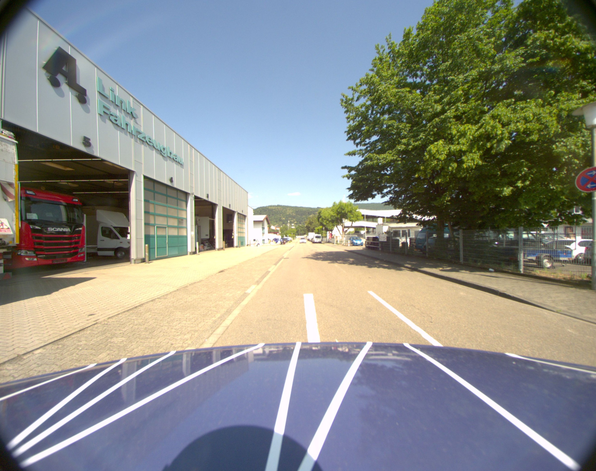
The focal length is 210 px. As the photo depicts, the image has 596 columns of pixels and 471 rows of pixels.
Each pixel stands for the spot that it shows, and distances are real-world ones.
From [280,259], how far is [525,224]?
13.1 metres

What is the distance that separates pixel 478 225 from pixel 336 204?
39.7m

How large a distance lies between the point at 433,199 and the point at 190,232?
15.9m

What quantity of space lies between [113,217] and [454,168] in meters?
18.8

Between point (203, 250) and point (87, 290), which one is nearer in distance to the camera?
point (87, 290)

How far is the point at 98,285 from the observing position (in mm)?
6780

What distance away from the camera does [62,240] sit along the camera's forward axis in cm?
894

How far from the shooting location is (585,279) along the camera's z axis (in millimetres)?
5753

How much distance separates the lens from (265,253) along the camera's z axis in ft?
69.5

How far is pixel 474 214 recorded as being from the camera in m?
10.9

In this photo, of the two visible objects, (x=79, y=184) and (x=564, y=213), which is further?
(x=79, y=184)

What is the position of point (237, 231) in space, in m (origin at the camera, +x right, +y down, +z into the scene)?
(-8.08, -0.77, 27.41)

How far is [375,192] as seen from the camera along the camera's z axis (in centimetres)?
1418

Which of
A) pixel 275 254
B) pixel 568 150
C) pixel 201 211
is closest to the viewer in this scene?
pixel 568 150

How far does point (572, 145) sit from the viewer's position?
5572 mm

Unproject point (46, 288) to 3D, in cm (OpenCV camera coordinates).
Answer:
(-766, 152, 634)

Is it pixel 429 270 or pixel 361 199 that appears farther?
pixel 361 199

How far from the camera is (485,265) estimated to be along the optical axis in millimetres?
8125

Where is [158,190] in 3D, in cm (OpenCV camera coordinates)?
(-860, -290, 1274)

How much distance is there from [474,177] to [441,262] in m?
3.90

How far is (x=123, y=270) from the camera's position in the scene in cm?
963

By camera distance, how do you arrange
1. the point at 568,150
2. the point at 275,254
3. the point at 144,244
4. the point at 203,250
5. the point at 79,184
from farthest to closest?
the point at 79,184 > the point at 203,250 > the point at 275,254 > the point at 144,244 > the point at 568,150

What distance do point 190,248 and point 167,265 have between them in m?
4.83
